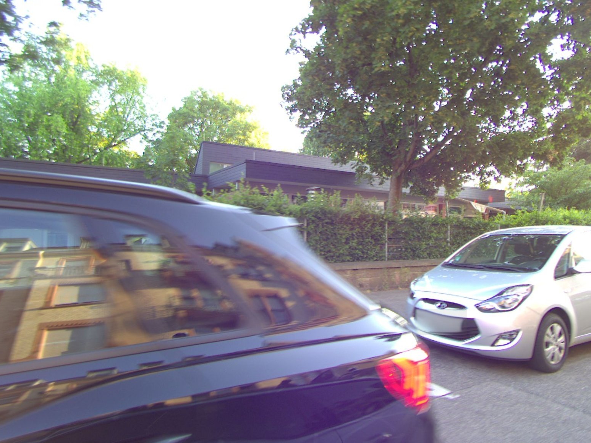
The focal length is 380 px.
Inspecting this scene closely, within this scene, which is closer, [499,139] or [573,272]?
[573,272]

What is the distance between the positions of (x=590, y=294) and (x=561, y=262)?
636 mm

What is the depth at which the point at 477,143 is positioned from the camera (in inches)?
414

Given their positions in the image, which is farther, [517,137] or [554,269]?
[517,137]

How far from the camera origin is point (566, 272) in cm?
446

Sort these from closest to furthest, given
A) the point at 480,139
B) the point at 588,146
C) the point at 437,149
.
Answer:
the point at 480,139 < the point at 437,149 < the point at 588,146

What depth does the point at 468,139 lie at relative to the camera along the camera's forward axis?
36.0 feet

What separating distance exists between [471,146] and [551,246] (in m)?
7.00

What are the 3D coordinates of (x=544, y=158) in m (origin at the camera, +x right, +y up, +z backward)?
(9.37, 2.19, -13.44)

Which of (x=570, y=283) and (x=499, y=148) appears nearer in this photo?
(x=570, y=283)

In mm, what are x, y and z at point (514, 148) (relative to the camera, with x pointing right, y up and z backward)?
(7058, 2155, -11507)

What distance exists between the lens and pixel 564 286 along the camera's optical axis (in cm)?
428

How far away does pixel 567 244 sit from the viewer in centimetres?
451

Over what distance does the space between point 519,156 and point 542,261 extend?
1072cm

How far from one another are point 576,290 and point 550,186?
20902mm

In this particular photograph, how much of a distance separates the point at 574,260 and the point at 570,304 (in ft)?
1.65

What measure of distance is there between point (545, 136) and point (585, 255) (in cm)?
1030

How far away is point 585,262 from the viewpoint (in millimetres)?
4320

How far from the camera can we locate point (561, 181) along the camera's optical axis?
21483 mm

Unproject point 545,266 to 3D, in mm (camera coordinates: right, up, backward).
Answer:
(3015, -500, -4308)

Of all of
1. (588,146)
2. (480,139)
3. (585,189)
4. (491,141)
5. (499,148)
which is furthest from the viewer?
(588,146)

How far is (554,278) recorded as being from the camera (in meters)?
4.27

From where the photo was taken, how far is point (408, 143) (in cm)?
1041
